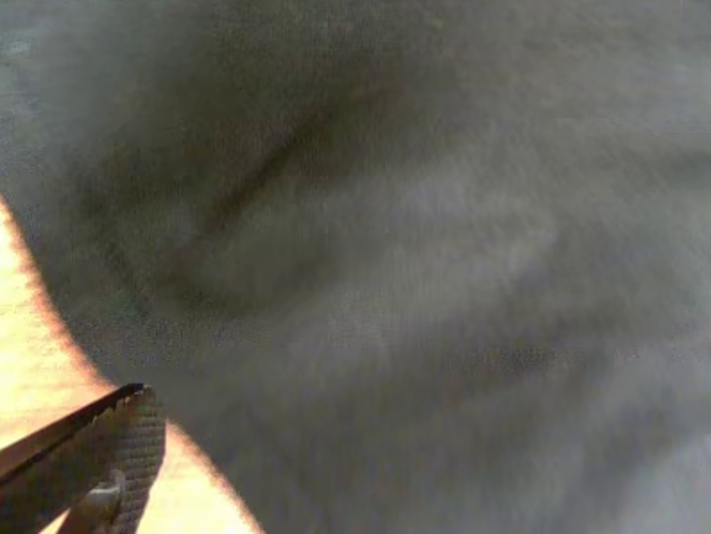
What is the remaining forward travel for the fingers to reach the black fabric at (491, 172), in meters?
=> 0.06 meters more.
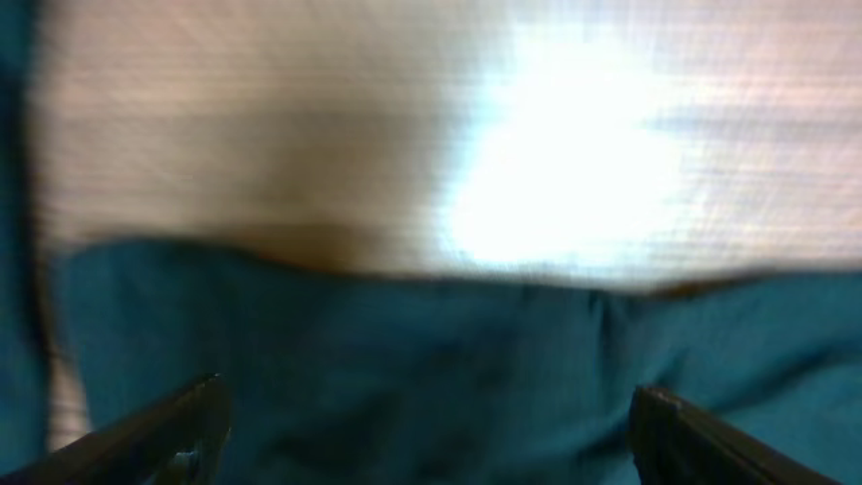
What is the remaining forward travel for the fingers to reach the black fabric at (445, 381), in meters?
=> 0.04 meters more.
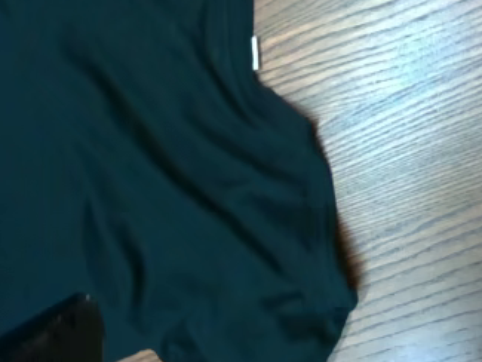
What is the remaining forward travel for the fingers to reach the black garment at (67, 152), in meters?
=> 0.32 meters more.
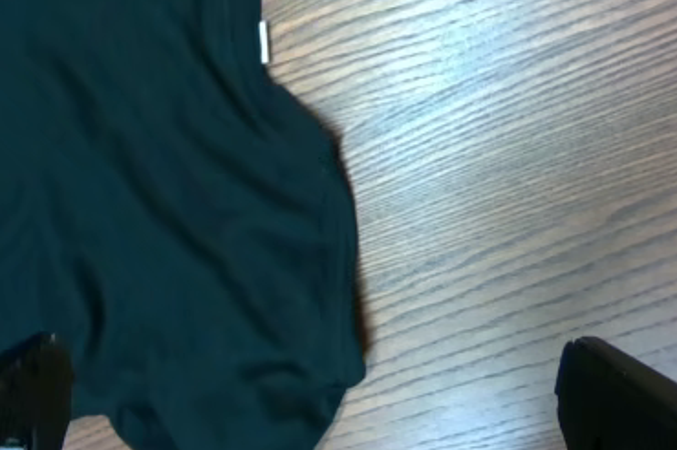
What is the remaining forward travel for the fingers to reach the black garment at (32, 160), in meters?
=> 0.31 meters more.
